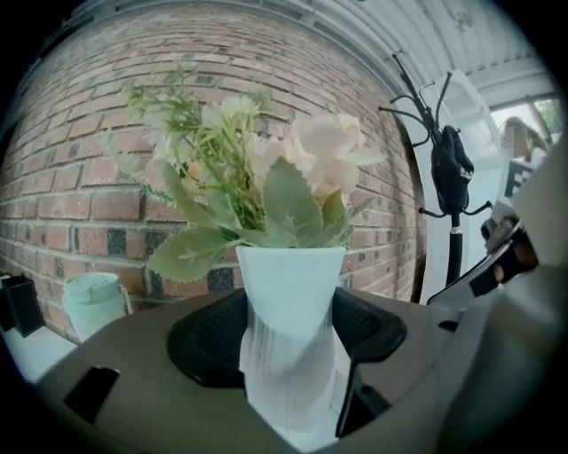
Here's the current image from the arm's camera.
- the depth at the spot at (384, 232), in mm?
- 402 millimeters
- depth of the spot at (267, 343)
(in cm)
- 6.6 centimeters
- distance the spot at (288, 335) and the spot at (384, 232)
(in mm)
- 480 millimeters
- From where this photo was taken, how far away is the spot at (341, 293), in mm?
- 72 millimeters
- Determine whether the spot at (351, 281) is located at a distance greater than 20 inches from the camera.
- No
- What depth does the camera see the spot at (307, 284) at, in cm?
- 6.3 centimeters
